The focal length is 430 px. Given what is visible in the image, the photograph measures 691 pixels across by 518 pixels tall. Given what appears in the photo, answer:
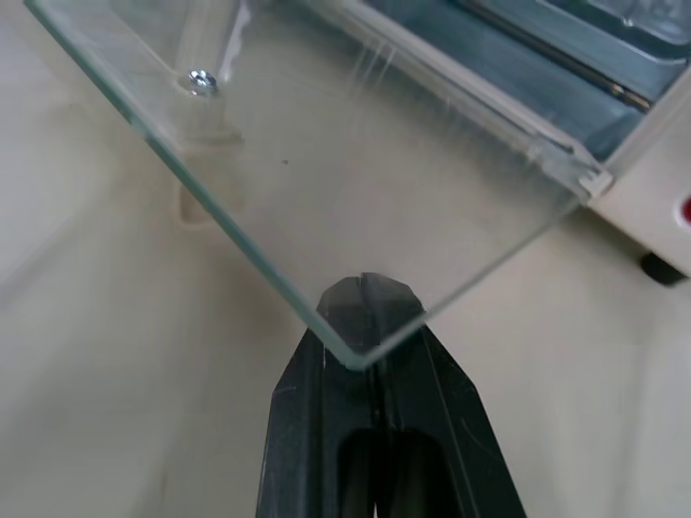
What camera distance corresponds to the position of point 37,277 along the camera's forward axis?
0.123 meters

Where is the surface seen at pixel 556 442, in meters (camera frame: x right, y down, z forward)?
(0.064, 0.054, 0.124)

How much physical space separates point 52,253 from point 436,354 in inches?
4.70

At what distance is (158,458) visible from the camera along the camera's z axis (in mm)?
97

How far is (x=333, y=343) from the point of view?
2.76 inches

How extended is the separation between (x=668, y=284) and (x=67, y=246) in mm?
231

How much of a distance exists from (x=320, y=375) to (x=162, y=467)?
56mm

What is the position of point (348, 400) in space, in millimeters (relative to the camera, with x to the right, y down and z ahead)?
(1, 21, 63)

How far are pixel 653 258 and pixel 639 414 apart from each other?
0.073 meters

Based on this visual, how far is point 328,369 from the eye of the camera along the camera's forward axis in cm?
6.7

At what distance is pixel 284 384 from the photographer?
6.8 centimetres

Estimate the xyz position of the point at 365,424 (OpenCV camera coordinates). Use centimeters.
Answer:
(0.4, 2.4, 6.0)

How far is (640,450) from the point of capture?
12.8cm

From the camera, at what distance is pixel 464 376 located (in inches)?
2.66

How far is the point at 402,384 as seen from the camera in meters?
0.065

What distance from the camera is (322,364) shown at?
0.223 feet

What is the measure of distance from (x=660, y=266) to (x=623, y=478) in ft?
0.315
